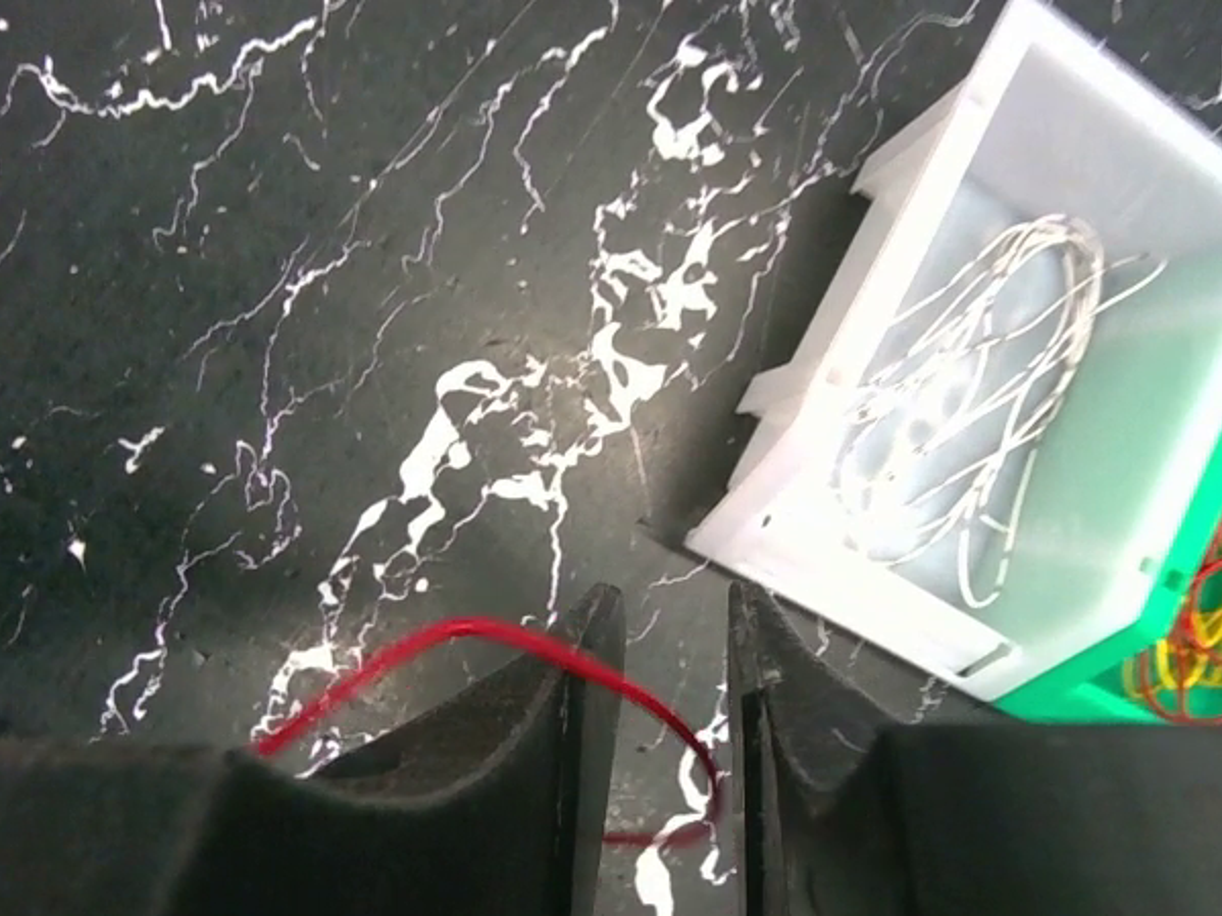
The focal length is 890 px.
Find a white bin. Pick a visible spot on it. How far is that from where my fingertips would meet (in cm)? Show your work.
Where the fingertips would meet: pixel (670, 603), depth ~ 14.9 cm
White bin: pixel (1055, 137), depth ~ 27.9 cm
Ahead = object depth - fingertip depth = 27.9 - 14.9 = 13.0 cm
Right of the fingertips ~ 11.5 cm
Down from the fingertips ~ -13.2 cm
Straight-line distance = sqrt(ahead**2 + right**2 + down**2) = sqrt(13.0**2 + 11.5**2 + (-13.2)**2) = 21.8 cm
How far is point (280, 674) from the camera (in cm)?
27.4
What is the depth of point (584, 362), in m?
0.294
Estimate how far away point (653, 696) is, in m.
0.301
